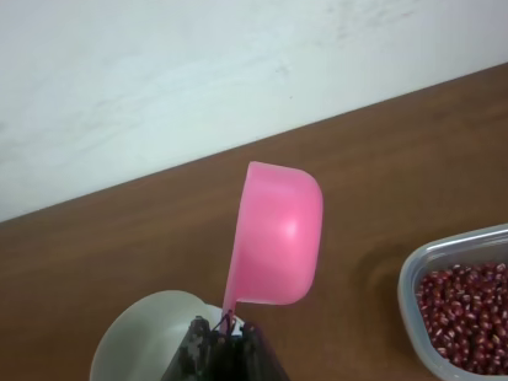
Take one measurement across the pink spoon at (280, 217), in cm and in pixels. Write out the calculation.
True size ~ 3.9 cm
Endpoints: (266, 302), (289, 169)
Apparent size = sqrt((289 - 266)**2 + (302 - 169)**2) = 135 px
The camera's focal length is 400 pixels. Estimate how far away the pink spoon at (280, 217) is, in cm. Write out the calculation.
Depth = focal length * true size / apparent size = 400 * 3.9 / 135 = 11.6 cm
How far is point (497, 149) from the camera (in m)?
0.45
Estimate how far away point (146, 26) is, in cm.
51.4
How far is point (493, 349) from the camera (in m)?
0.27
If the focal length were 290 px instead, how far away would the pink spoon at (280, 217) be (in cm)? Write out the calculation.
Depth = focal length * true size / apparent size = 290 * 3.9 / 135 = 8.4 cm
